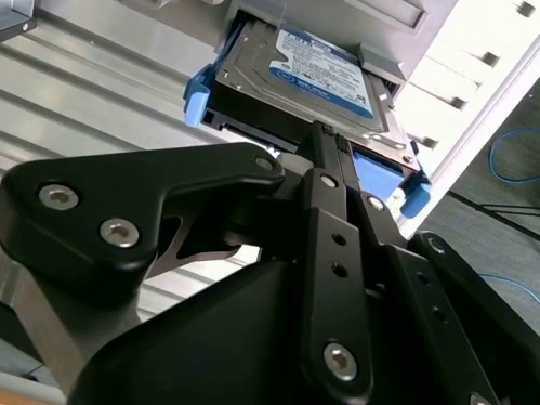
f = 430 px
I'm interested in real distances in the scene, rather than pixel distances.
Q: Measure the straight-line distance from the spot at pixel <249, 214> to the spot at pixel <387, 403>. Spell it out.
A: Fifty-six millimetres
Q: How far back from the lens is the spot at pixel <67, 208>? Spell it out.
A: Seventy-six millimetres
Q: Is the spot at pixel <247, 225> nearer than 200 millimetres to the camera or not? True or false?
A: True
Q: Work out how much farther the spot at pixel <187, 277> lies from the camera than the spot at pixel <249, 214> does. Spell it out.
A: Three hundred fifty-two millimetres
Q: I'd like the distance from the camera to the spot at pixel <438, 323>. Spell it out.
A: Eighty-one millimetres
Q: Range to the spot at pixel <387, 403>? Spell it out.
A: Seventy millimetres
